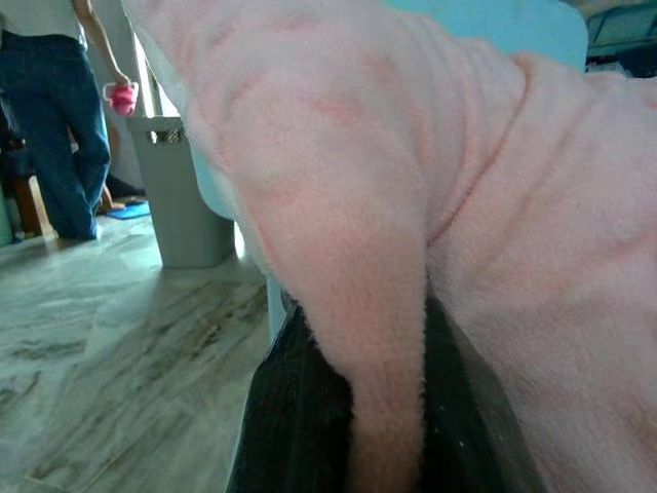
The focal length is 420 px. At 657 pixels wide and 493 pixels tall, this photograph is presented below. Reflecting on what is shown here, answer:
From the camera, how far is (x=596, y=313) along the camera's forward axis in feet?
0.274

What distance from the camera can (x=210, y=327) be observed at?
1.094 m

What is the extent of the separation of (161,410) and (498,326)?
2.821ft

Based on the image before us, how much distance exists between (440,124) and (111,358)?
41.94 inches

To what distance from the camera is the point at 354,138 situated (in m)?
0.072

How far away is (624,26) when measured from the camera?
887 mm

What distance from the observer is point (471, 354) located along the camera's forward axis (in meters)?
0.063

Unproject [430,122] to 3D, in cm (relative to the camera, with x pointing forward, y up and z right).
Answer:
(9.5, 2.9, 2.3)

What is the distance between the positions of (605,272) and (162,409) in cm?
87.4

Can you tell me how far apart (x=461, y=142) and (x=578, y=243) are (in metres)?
0.036

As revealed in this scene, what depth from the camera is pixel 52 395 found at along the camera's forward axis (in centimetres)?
85.3

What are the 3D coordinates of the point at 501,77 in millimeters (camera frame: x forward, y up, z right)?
(124, 52, 51)

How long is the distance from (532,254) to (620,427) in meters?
0.037

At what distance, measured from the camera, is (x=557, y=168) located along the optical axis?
105mm

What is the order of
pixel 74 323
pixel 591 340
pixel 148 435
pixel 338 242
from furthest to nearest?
1. pixel 74 323
2. pixel 148 435
3. pixel 591 340
4. pixel 338 242

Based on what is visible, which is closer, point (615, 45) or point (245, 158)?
point (245, 158)

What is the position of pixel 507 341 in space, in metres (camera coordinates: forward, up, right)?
(0.085, -0.019, 0.036)

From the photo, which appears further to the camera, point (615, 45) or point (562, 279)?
point (615, 45)

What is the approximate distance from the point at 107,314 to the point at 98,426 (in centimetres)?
47.0

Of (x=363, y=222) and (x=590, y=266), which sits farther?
(x=590, y=266)

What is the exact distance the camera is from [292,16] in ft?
0.326

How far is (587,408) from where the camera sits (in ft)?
0.243

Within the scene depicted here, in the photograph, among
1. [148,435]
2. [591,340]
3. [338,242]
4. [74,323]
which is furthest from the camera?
[74,323]
